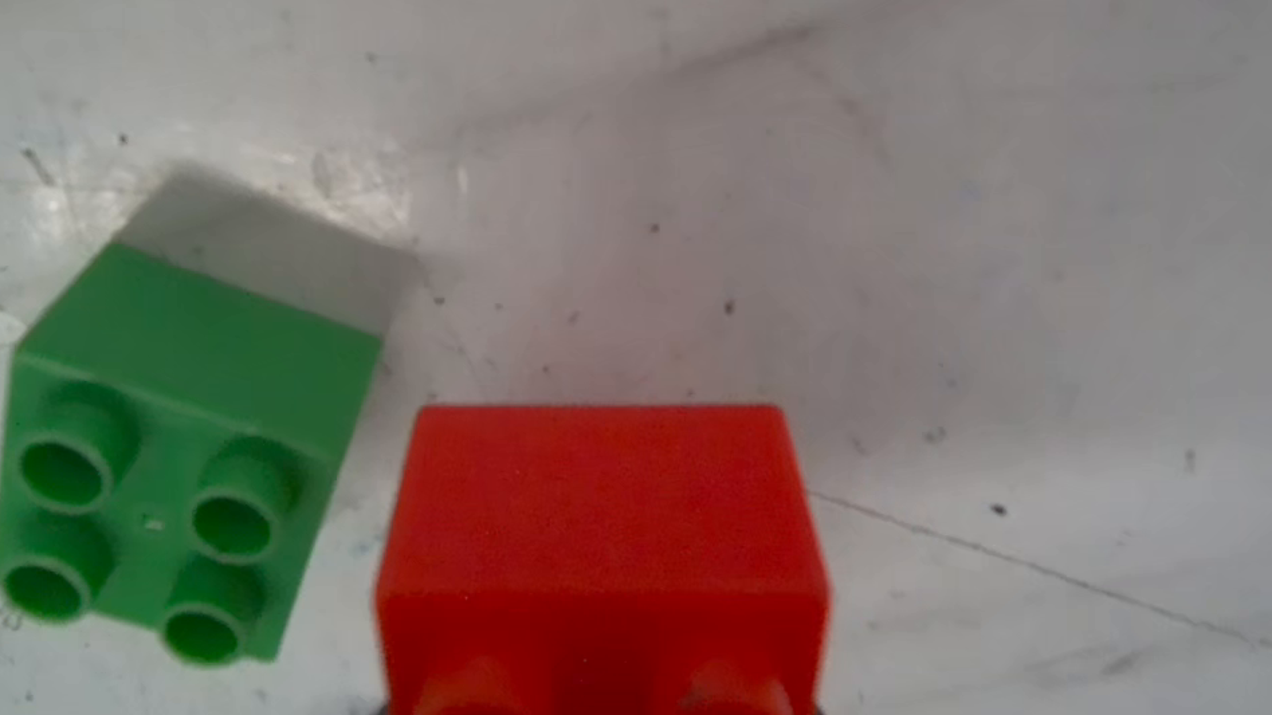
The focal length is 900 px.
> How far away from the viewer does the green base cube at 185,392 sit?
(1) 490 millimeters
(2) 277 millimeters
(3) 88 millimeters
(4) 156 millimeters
(3) 88 millimeters
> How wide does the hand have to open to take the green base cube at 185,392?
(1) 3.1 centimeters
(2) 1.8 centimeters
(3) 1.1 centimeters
(1) 3.1 centimeters
